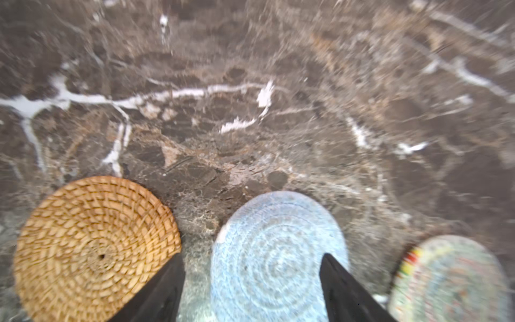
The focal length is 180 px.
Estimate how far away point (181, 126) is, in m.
0.139
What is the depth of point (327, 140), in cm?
14.9
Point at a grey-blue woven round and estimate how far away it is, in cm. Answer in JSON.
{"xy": [274, 240], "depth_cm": 13.5}
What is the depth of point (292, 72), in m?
0.150
